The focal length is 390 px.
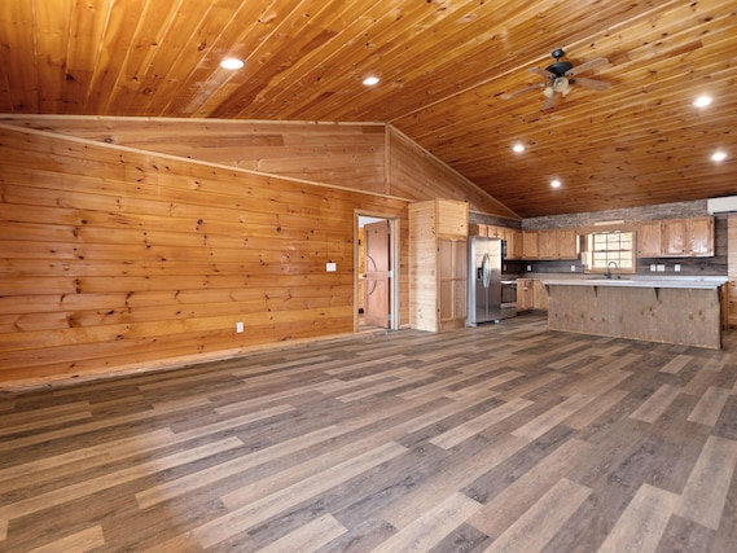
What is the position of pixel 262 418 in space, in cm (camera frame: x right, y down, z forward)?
(-80, 108, 298)

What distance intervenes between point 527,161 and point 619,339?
346cm

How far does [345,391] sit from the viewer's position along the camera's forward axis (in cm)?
358

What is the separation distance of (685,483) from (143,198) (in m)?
5.19

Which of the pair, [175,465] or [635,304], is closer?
[175,465]

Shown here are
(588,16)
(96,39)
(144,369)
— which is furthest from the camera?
(144,369)

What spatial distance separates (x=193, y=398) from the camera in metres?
3.48

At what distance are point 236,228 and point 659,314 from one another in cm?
607

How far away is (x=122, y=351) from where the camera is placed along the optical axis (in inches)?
169

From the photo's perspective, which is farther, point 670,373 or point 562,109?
point 562,109

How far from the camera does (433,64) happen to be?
422cm

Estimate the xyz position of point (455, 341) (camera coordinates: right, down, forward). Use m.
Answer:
(1.32, 0.98, 5.84)

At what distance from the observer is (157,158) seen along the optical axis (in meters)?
4.48

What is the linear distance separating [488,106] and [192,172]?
4.10 meters

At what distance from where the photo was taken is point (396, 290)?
6.92m

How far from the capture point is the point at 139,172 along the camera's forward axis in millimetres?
4361

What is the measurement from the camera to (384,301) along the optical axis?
709 centimetres

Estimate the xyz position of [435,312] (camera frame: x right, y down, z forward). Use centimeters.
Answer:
(117, 63, 665)

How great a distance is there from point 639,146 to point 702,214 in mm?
2602

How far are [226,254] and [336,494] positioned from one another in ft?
12.0

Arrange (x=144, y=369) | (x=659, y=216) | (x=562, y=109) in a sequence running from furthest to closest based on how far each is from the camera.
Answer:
(x=659, y=216)
(x=562, y=109)
(x=144, y=369)

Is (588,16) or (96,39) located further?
(588,16)

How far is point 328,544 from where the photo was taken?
161 centimetres
